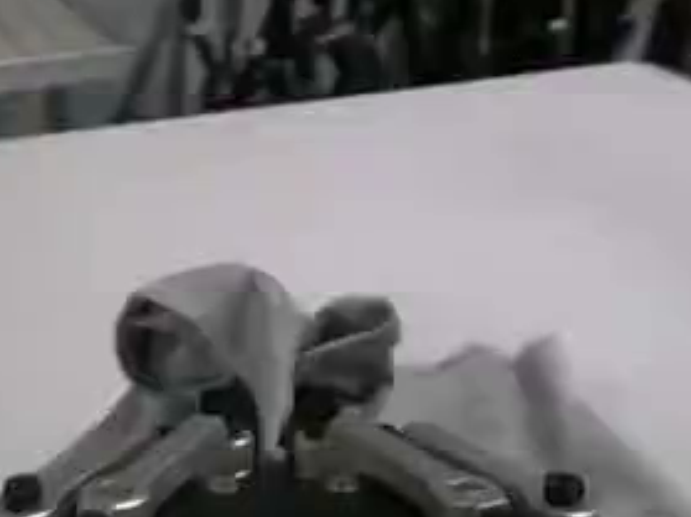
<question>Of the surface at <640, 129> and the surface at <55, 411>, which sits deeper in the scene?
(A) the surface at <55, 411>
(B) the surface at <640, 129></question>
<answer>(B)</answer>
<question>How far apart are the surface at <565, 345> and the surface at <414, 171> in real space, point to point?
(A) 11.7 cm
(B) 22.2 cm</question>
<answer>(B)</answer>
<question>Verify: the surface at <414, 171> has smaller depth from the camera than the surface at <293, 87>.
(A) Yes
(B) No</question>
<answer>(A)</answer>
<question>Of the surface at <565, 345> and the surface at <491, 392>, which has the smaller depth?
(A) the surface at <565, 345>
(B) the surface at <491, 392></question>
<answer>(B)</answer>
